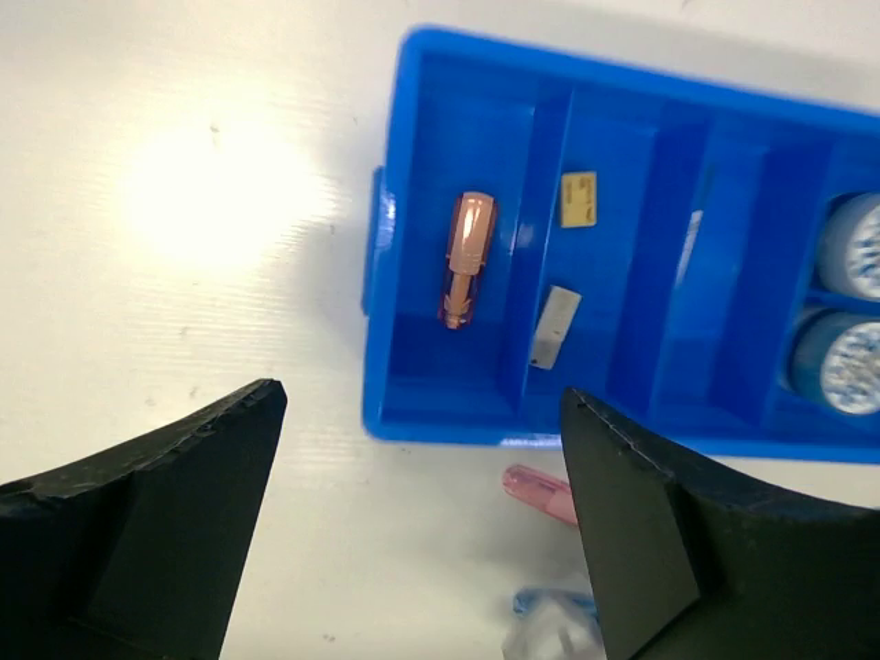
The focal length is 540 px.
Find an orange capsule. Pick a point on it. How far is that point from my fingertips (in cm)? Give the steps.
Where the fingertips would meet: at (417, 395), depth: about 14.9 cm
Orange capsule: at (468, 256), depth: about 32.5 cm
Ahead = object depth - fingertip depth = 32.5 - 14.9 = 17.6 cm
Right of the fingertips: about 2.3 cm
Down from the fingertips: about -6.4 cm
Distance = sqrt(ahead^2 + right^2 + down^2) = sqrt(17.6^2 + 2.3^2 + (-6.4)^2) = 18.9 cm
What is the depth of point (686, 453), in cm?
9.6
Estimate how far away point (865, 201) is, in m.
0.31
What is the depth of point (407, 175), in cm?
25.2
